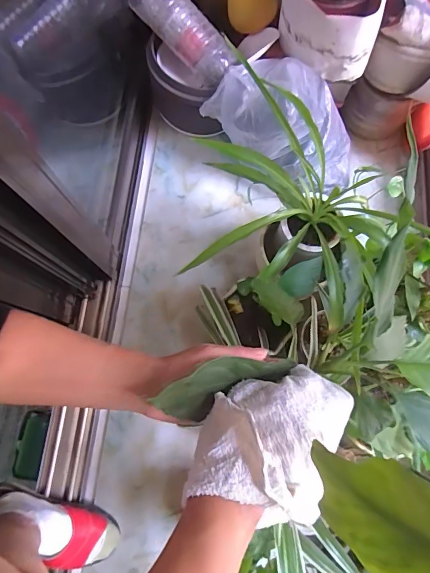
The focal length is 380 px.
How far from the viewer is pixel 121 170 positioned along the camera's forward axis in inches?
33.62

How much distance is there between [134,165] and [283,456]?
719mm

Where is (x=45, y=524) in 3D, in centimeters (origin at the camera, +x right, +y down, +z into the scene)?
(-25.4, 35.7, 60.2)

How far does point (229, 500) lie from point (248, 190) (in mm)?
673

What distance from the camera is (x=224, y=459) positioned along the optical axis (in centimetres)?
30.9

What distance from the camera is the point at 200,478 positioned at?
0.302 meters

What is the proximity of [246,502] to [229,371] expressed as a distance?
0.103m

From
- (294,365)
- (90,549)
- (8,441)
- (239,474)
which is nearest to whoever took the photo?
(239,474)

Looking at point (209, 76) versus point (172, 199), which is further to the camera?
point (172, 199)

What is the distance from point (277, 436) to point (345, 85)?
74.6cm

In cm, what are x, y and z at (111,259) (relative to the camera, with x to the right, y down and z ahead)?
(-20.7, -5.6, 77.5)

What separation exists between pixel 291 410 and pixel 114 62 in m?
0.780

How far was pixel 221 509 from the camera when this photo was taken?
0.289 metres

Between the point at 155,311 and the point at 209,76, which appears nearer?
the point at 209,76

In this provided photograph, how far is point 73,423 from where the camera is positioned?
28.75 inches

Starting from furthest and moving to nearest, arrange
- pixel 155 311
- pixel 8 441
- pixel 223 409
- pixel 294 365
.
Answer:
pixel 8 441 > pixel 155 311 > pixel 294 365 > pixel 223 409

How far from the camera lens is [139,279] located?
813 millimetres

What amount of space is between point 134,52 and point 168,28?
13.8 cm

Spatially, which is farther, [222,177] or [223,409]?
[222,177]

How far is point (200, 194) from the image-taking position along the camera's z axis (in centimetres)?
86.1

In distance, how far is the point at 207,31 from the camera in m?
0.684

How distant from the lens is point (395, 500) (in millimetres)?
171

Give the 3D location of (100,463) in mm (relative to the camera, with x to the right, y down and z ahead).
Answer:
(-210, 324, 729)
